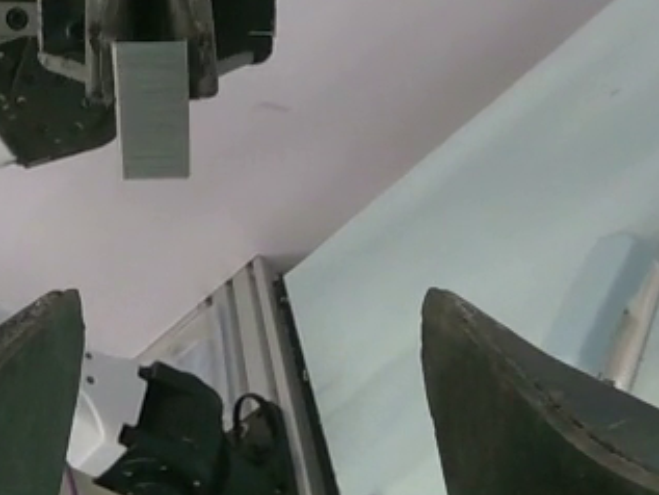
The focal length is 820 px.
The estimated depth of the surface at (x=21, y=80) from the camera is 30.8 centimeters.
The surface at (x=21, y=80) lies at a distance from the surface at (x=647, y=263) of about 35.8 centimeters.
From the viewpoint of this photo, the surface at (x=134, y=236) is 79.2 centimeters away.
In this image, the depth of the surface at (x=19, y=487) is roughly 10.7 centimeters.
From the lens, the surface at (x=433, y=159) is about 73.5 centimeters away.
